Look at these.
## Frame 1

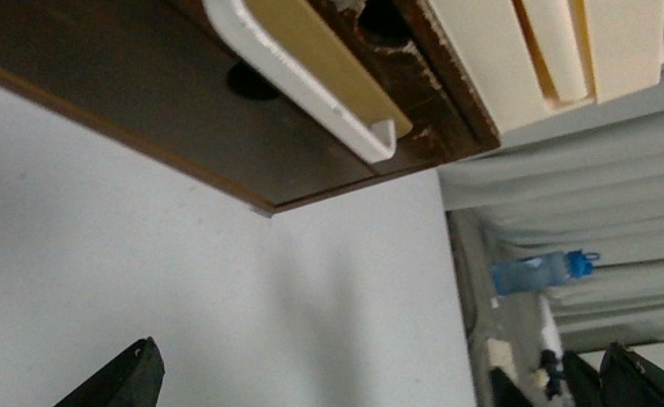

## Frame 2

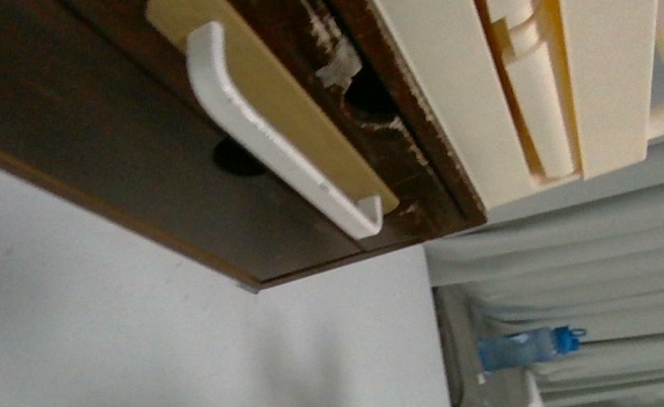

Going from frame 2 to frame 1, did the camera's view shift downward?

yes

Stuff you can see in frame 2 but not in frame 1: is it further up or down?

up

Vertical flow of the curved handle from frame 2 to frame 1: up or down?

up

